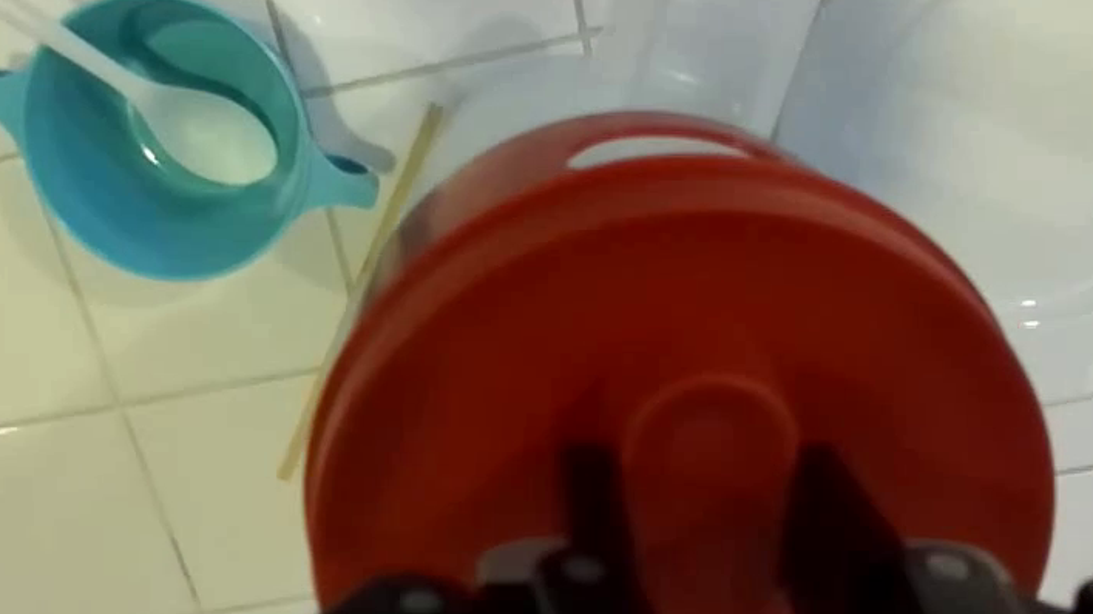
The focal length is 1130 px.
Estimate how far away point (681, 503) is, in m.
0.158
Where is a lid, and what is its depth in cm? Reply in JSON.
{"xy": [687, 310], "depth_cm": 15.8}
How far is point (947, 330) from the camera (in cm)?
16.2
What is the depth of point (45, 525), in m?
0.518
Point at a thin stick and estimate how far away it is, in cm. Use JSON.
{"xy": [433, 114], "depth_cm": 43.4}
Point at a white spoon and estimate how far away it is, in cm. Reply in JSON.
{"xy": [207, 130], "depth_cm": 41.7}
